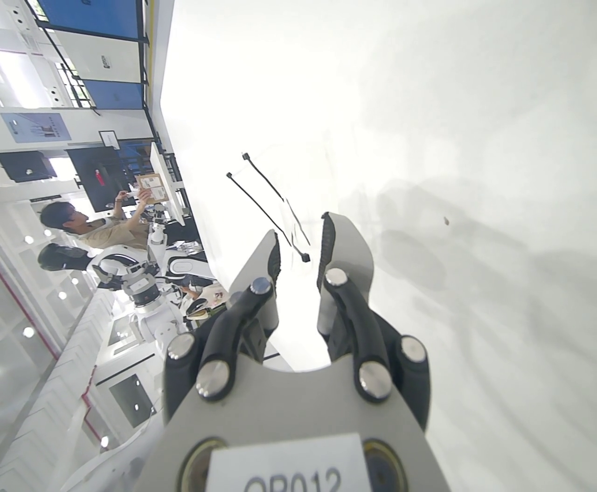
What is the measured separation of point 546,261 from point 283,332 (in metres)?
0.33

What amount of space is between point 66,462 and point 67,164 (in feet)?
17.70

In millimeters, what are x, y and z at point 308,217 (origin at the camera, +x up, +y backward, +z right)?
(15, -190, 7)

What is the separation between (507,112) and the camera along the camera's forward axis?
0.07 m

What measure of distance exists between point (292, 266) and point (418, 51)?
0.660 feet

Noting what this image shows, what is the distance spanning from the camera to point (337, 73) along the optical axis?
123mm

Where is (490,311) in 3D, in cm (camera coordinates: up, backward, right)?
(-3.5, -9.4, 8.5)

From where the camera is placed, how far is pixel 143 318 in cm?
55.6

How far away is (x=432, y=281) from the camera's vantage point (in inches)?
4.43

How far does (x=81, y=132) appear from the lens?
3.73 meters

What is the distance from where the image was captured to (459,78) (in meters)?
0.08

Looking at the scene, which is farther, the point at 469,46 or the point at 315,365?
the point at 315,365

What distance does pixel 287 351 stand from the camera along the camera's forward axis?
35.4cm

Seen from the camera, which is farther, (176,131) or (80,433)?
(80,433)

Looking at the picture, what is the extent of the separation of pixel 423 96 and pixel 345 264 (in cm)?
8.1

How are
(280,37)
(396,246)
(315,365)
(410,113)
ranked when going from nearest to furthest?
(410,113) → (396,246) → (280,37) → (315,365)

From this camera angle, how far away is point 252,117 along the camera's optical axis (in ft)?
0.71

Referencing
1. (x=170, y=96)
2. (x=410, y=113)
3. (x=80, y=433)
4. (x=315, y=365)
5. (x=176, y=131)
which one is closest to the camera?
(x=410, y=113)

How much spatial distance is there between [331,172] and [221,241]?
42.4 centimetres

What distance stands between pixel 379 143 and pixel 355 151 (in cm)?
1.7

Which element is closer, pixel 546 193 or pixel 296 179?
pixel 546 193

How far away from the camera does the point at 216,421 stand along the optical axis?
0.183ft

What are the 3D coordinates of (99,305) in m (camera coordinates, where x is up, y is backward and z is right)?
(-1.825, -5.263, -5.195)
